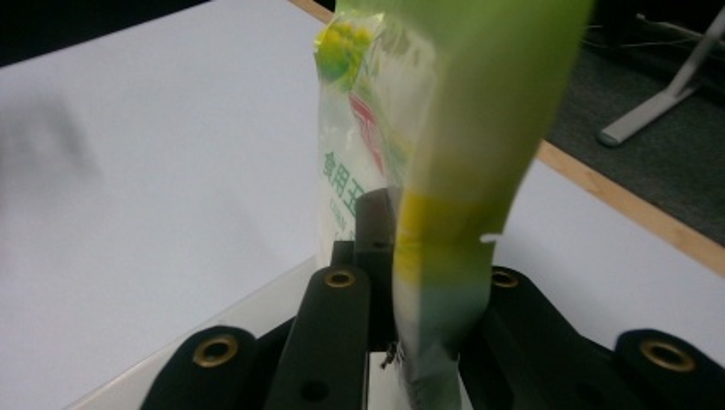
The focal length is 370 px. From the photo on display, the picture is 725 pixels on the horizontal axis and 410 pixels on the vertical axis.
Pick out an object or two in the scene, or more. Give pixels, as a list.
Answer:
- bag (426, 171)

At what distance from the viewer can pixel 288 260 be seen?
0.900 feet

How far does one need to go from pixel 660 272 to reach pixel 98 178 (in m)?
0.463

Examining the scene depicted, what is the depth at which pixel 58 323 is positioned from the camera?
25.4cm

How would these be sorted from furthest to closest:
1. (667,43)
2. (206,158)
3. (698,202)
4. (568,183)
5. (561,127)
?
(667,43), (561,127), (698,202), (206,158), (568,183)

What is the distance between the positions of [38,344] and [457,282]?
0.306 m

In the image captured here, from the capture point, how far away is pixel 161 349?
0.237 meters

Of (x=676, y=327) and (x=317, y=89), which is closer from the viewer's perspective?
(x=676, y=327)

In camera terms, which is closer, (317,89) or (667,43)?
(317,89)

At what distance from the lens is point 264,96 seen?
1.338 feet

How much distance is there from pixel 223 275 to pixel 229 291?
14mm

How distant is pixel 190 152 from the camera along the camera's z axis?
0.356 metres

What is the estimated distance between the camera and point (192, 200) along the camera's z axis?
31.8cm

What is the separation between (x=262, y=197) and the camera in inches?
12.41

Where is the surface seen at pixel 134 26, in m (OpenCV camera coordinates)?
(-0.340, -0.267, 0.551)

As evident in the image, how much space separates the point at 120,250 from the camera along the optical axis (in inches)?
11.41

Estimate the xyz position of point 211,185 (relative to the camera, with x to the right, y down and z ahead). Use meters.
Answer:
(-0.133, -0.017, 0.328)

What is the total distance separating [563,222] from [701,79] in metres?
1.573
